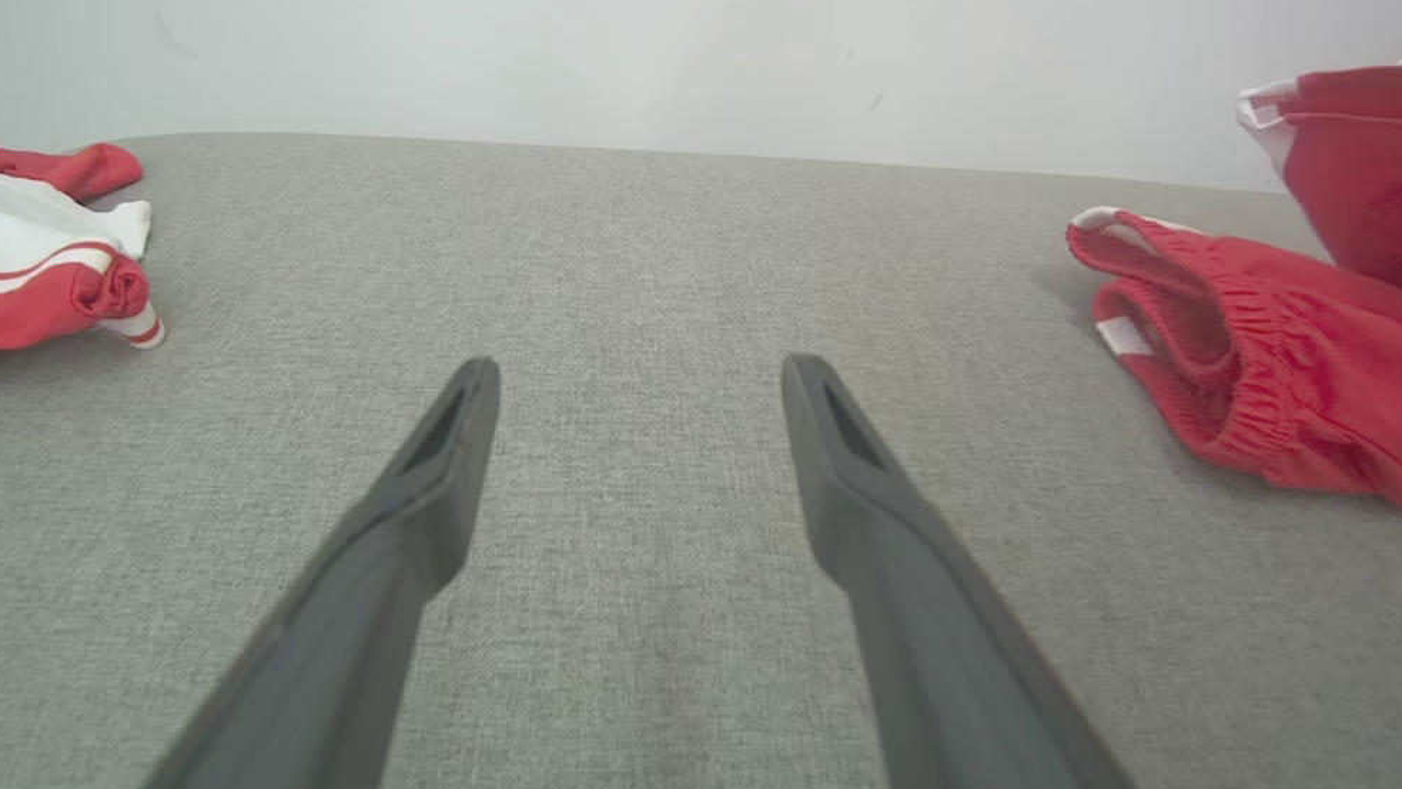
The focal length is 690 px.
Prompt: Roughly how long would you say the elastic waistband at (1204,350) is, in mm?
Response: Around 109 mm, longest side.

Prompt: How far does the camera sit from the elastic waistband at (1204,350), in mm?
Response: 239 mm or so.

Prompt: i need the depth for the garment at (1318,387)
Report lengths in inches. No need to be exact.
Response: About 8 in.

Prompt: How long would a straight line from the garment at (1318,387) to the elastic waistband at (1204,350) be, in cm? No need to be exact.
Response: I'd say 3 cm.

